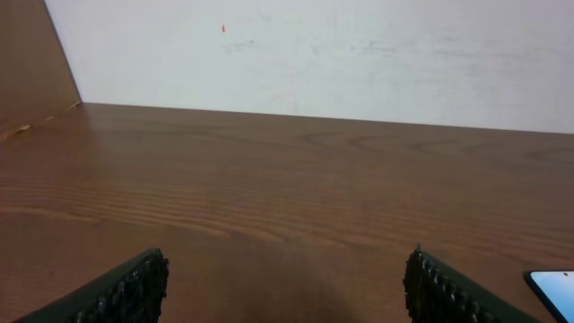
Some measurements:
Prompt: Tell me the distance from the viewpoint to point x=94, y=120. Tell me briefly.
Response: The distance from the camera to point x=94, y=120 is 57.8 cm.

Prompt: Tell me the distance from the viewpoint to point x=328, y=236. Tell me briefly.
Response: The distance from the camera to point x=328, y=236 is 32.8 cm.

Prompt: Tell me the distance from the viewpoint to point x=282, y=75. Tell me briefly.
Response: The distance from the camera to point x=282, y=75 is 57.3 cm.

Prompt: Tell me the distance from the viewpoint to point x=60, y=265. Tell me briefly.
Response: The distance from the camera to point x=60, y=265 is 28.6 cm.

Prompt: Tell me the distance from the viewpoint to point x=213, y=35. Tell me briefly.
Response: The distance from the camera to point x=213, y=35 is 54.6 cm.

Prompt: Tell me the distance from the viewpoint to point x=470, y=179. Tell me briefly.
Response: The distance from the camera to point x=470, y=179 is 43.0 cm.

Prompt: What is the distance between the camera and point x=492, y=178? Tell me briefly.
Response: Point x=492, y=178 lies at roughly 43.6 cm from the camera.

Prompt: Estimate the true distance between point x=94, y=120 and point x=213, y=35. Tell me briefly.
Response: Point x=94, y=120 and point x=213, y=35 are 29.4 cm apart.

